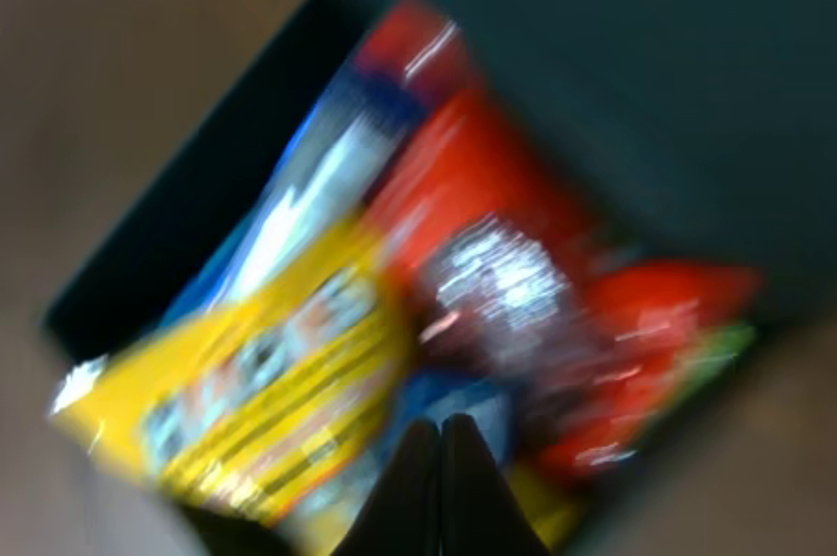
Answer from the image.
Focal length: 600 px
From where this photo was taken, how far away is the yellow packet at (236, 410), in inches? 7.5 in
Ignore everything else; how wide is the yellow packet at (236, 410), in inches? 2.6 in
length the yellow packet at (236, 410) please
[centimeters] 10.5 cm
